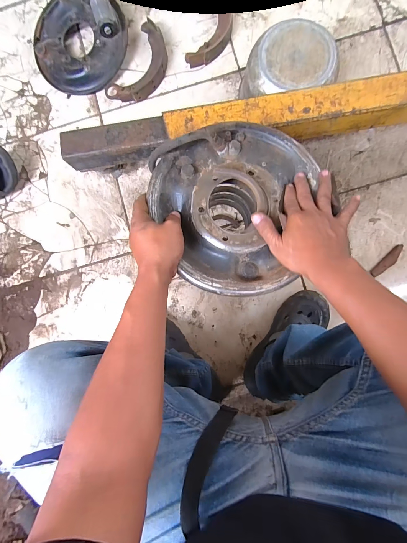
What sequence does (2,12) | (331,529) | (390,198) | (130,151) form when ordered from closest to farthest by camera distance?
1. (331,529)
2. (130,151)
3. (390,198)
4. (2,12)

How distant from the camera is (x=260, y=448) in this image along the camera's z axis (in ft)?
1.05

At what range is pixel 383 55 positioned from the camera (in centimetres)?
67.3

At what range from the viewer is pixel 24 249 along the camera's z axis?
0.72m

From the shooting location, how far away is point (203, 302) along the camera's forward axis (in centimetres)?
67.8

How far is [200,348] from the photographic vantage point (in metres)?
0.67

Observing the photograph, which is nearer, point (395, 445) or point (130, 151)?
point (395, 445)

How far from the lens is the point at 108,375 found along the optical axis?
0.845ft

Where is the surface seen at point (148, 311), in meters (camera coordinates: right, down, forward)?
(-0.063, 0.046, 0.298)

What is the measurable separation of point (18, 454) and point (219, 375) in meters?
0.48

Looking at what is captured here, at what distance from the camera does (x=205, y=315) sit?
2.220 ft

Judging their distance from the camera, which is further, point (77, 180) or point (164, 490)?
point (77, 180)

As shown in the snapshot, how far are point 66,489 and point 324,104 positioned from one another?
2.256ft

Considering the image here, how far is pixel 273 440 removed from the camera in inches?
12.89

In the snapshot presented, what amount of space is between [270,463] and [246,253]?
26.6 centimetres

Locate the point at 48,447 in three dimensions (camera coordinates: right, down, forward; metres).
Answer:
(-0.148, 0.168, 0.247)

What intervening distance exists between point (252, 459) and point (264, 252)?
268 mm

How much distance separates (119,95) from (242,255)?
610 mm

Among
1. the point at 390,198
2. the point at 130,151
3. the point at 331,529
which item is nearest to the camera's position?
the point at 331,529

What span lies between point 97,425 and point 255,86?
2.281 ft

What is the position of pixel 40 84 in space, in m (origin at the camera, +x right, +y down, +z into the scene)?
(-0.457, -0.525, 0.726)

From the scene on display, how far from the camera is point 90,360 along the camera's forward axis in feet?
1.00

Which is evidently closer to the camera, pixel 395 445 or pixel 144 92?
pixel 395 445
